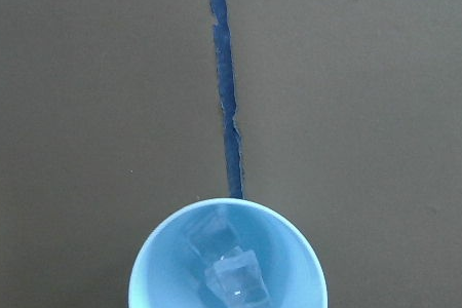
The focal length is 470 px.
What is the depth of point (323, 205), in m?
0.268
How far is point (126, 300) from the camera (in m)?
0.270
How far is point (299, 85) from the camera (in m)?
0.274
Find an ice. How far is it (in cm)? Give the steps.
Position in the image: (233, 278)
Edge pixels: (216, 294), (260, 272)
Apparent span = sqrt((260 - 216)^2 + (294 - 272)^2) = 49 px
Real span ≈ 2.7 cm
Depth = focal length * real span / apparent span = 470 * 2.7 / 49 = 25.9 cm
